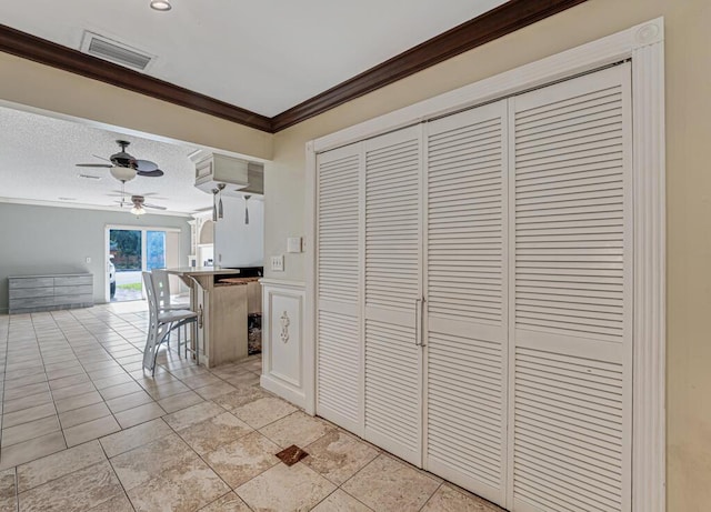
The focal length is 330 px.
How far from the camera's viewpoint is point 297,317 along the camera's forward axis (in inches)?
110

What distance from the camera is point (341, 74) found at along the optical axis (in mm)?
2277

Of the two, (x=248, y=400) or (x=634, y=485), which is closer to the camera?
(x=634, y=485)

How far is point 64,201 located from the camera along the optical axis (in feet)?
25.8

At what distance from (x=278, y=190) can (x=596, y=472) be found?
2790 mm

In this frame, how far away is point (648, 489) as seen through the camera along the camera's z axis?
1.27m

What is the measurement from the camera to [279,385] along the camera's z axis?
9.78 feet

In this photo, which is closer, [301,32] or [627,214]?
[627,214]

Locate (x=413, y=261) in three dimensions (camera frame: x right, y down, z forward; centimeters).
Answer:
(35, 3, 201)

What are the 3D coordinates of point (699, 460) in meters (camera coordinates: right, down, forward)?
(1.26, 0.75, 1.21)

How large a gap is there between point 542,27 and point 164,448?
10.7 ft

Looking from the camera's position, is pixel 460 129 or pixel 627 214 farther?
pixel 460 129

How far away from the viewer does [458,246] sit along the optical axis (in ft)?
5.97

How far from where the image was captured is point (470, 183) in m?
1.77

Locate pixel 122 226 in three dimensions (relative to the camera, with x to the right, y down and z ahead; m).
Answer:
(-6.35, -0.82, 9.00)

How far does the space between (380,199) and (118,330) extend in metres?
5.83

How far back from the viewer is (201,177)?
3.71 m

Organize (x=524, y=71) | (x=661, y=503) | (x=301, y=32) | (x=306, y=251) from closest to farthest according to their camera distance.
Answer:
(x=661, y=503), (x=524, y=71), (x=301, y=32), (x=306, y=251)

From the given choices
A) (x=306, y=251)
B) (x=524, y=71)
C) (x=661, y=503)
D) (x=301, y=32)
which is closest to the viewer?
(x=661, y=503)

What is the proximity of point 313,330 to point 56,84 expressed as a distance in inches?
89.3

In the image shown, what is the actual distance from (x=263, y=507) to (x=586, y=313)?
1817mm

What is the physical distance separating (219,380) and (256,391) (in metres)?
0.58

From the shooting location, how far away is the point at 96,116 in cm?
211
